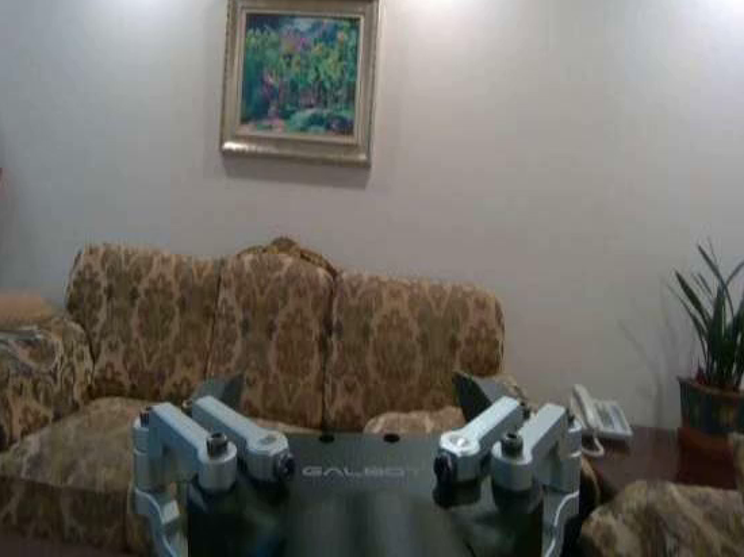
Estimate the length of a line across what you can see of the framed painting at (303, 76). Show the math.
Real span ~ 77.1 cm
Edges: (224, 72), (374, 80)
Span in the image = sqrt((374 - 224)**2 + (80 - 72)**2) = 150 px
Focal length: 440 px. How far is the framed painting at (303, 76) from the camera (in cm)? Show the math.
Depth = focal length * real span / span in the image = 440 * 77.1 / 150 = 226.2 cm
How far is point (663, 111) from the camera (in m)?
2.068
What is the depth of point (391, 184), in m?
2.202
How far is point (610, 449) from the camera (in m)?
1.725
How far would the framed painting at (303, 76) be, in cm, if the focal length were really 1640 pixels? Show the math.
Depth = focal length * real span / span in the image = 1640 * 77.1 / 150 = 843.0 cm
